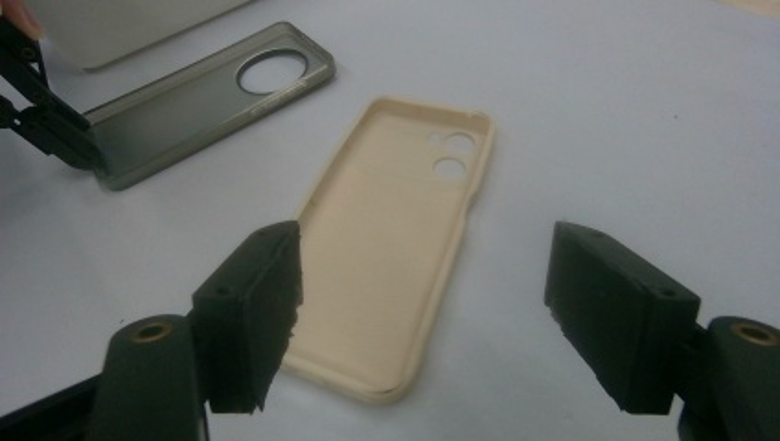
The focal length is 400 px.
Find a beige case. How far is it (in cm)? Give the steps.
Location: (383, 214)
Endpoints: (299, 215), (450, 266)
Span in pixels = sqrt((450 - 299)^2 + (266 - 215)^2) = 159 px
True span: about 8.3 cm
Distance from the camera = focal length * true span / span in pixels = 400 * 8.3 / 159 = 20.9 cm
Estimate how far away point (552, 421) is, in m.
0.148
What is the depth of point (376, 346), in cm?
16.9
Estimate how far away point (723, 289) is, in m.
0.172
